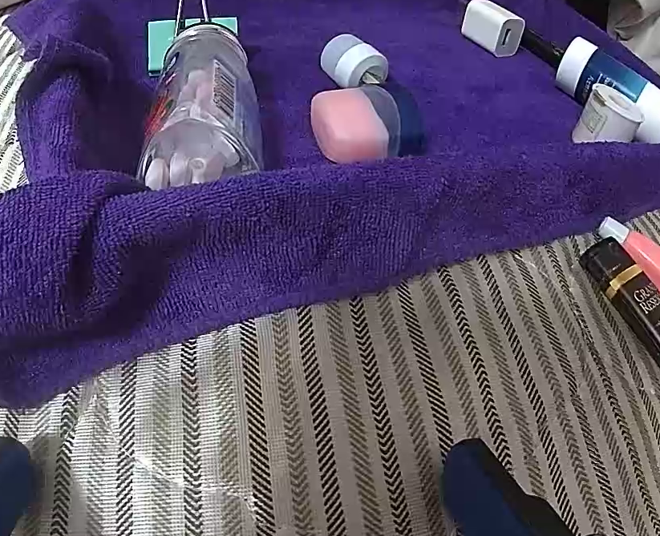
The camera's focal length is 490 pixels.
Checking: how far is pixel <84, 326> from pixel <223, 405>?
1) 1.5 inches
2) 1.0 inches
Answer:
1
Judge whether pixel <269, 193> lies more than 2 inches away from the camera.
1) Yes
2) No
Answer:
1
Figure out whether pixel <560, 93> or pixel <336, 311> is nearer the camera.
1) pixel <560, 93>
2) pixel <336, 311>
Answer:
2
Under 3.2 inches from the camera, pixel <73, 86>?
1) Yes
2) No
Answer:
2
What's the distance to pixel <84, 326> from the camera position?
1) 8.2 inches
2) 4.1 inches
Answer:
2
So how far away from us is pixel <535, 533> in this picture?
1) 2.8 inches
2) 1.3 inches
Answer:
1
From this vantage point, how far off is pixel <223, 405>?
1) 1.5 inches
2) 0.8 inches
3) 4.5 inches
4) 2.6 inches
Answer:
3
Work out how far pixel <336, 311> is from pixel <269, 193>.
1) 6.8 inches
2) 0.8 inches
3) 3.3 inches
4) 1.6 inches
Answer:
4
